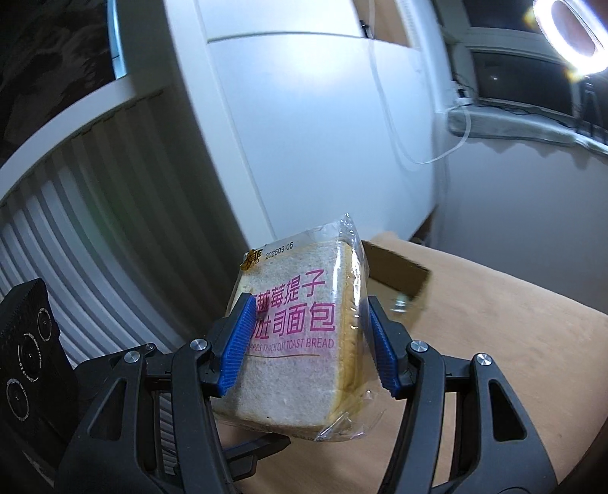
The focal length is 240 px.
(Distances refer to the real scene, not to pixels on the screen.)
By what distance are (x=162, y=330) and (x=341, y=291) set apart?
41.1 cm

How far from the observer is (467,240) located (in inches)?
27.39

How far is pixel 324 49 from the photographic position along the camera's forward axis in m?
0.265

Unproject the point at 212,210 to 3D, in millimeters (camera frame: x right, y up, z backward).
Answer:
(-151, 60, -363)

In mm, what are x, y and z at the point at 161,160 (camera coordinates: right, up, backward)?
(-216, 129, -290)

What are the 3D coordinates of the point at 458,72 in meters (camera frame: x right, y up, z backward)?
(0.847, 0.942, -0.795)

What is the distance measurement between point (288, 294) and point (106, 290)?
1.184ft

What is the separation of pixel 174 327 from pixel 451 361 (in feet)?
1.480

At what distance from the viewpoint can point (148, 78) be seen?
0.170 meters

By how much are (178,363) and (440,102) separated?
2.782 ft

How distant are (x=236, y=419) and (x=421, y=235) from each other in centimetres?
84.8

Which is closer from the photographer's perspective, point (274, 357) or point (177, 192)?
point (274, 357)

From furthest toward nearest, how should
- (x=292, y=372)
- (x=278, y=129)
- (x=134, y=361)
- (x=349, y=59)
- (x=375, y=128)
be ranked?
(x=375, y=128) → (x=349, y=59) → (x=278, y=129) → (x=292, y=372) → (x=134, y=361)

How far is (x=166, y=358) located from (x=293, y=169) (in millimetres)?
275

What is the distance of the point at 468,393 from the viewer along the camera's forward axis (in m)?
0.055

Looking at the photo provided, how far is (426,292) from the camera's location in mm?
249

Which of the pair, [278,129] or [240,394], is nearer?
[240,394]

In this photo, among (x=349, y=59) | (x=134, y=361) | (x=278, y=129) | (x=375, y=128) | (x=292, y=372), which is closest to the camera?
(x=134, y=361)

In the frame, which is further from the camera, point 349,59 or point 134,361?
point 349,59

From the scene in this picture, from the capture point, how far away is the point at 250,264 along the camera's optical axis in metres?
0.152

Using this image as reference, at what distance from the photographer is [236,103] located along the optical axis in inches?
8.69

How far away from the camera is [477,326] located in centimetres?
23.3

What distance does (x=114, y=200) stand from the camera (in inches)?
10.22
